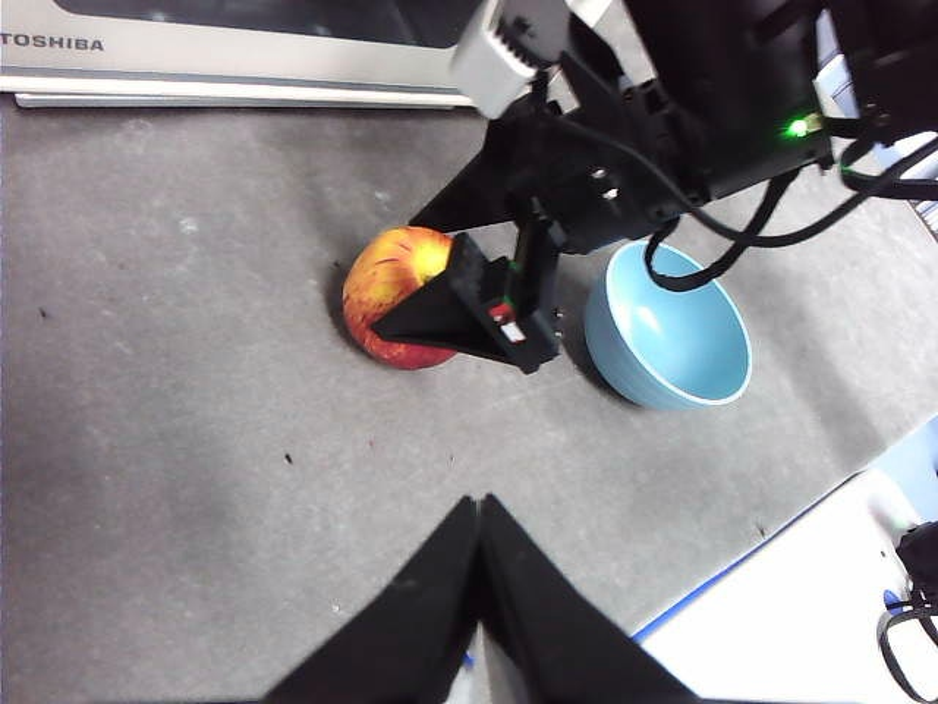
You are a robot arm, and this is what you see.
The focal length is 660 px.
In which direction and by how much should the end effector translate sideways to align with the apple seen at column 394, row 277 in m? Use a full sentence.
Compared with the fingertips, the apple seen at column 394, row 277 sits off to the side by 0.043 metres left.
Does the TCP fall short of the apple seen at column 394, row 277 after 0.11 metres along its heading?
yes
